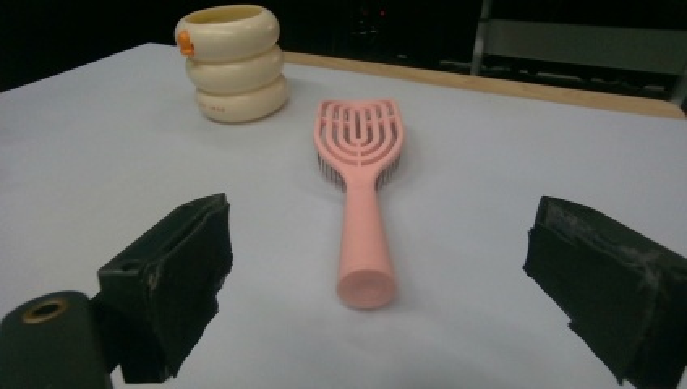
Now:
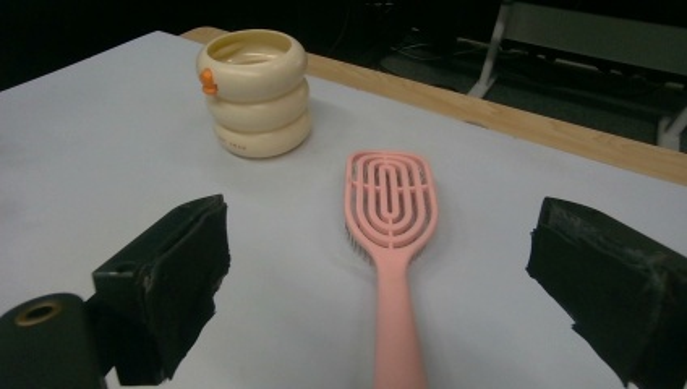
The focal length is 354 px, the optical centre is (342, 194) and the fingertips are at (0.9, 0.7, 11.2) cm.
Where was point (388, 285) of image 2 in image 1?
[355, 192]
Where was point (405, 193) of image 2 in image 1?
[374, 124]
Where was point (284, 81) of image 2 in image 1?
[257, 42]
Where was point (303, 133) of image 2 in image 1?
[280, 100]
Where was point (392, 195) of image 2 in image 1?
[361, 126]
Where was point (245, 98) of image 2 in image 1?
[220, 57]
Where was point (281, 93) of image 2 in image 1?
[254, 53]
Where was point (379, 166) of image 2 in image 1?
[349, 108]
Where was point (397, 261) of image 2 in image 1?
[365, 175]
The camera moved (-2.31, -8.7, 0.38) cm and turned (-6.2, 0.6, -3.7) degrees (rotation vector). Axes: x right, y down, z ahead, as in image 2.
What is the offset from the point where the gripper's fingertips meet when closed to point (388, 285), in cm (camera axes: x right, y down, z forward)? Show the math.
Same point in image 1: (355, 192)
Lens distortion: small
Without the rotation = (355, 192) rotated by (6.2, -0.6, 3.7) degrees = (353, 154)
Shift in y = 154 - 285 = -131 px
Pixels from centre = 154 - 194 = -40 px
Depth = (focal length · move down - pixels from centre · move ahead) / shift = (354 · (-8.7) - (-40) · 0.38) / (-131) = (-3079.8 - (-15.2)) / (-131) = -3064.6 / (-131) = 23.4 cm
Right of the camera = (x - centre x) · depth / focal length = (388 - 342) · 23.4 / 354 = 3.0 cm
Down from the camera = (y - centre y) · depth / focal length = (285 - 194) · 23.4 / 354 = 6.0 cm
Offset = (right, down, depth) - fingertips = (3.0, 6.0, 23.4) - (0.9, 0.7, 11.2) = (2.1, 5.3, 12.2) cm
Would closing now pinch that exact spot? no
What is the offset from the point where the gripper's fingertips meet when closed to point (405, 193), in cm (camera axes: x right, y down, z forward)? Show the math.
Same point in image 1: (374, 124)
Lens distortion: small
Without the rotation = (374, 124) rotated by (6.2, -0.6, 3.7) degrees = (377, 85)
Shift in y = 85 - 193 = -108 px
Pixels from centre = 85 - 194 = -109 px
Depth = (focal length · move down - pixels from centre · move ahead) / shift = (354 · (-8.7) - (-109) · 0.38) / (-108) = (-3079.8 - (-41.42)) / (-108) = -3038.38 / (-108) = 28.1 cm
Right of the camera = (x - centre x) · depth / focal length = (405 - 342) · 28.1 / 354 = 5.0 cm
Down from the camera = (y - centre y) · depth / focal length = (193 - 194) · 28.1 / 354 = -0.1 cm
Offset = (right, down, depth) - fingertips = (5.0, -0.1, 28.1) - (0.9, 0.7, 11.2) = (4.1, -0.8, 16.9) cm
Would closing now pinch that exact spot? no
